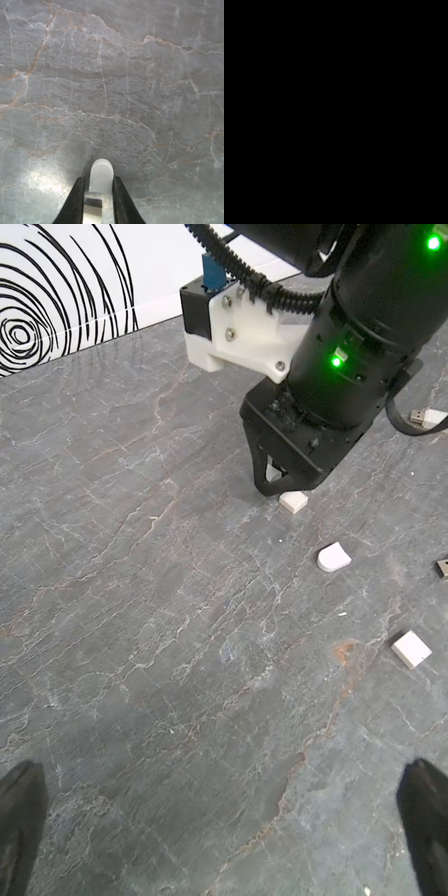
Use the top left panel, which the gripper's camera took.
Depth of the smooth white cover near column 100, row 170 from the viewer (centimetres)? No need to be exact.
9

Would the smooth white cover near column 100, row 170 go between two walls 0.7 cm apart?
No

